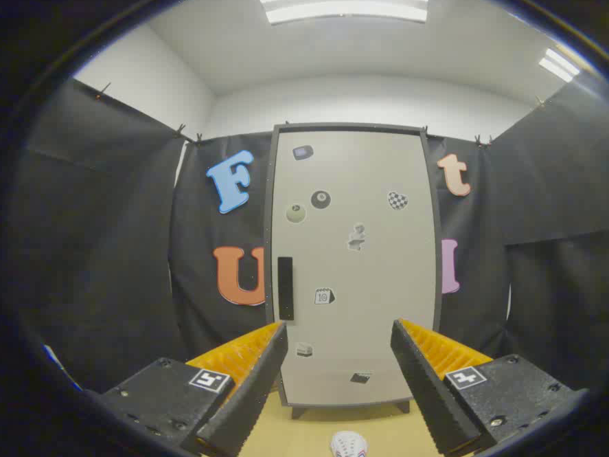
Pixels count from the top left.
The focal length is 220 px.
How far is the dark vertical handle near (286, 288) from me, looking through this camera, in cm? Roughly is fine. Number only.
45
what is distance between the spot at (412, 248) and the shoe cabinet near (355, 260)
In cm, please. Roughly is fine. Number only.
13
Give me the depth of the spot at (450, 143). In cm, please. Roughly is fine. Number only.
102
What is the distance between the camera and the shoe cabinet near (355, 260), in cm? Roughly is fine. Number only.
45
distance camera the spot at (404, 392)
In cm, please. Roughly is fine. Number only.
39
